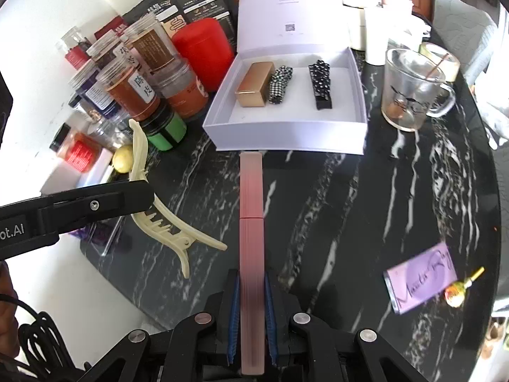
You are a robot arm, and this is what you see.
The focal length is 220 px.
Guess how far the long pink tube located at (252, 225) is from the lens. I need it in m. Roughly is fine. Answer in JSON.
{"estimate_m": 0.12}
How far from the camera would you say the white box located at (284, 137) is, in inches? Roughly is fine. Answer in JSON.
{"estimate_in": 11}
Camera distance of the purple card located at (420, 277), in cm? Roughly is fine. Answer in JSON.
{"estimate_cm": 18}
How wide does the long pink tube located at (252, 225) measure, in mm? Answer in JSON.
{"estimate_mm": 13}
